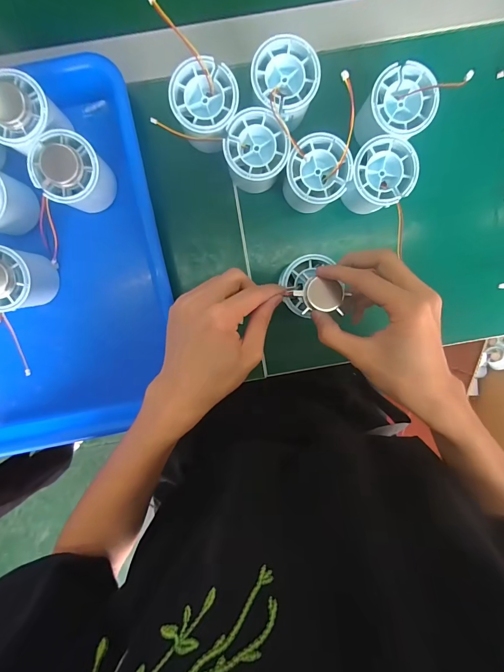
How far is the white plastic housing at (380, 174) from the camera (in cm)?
30.9
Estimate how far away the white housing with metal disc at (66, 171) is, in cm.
29.7
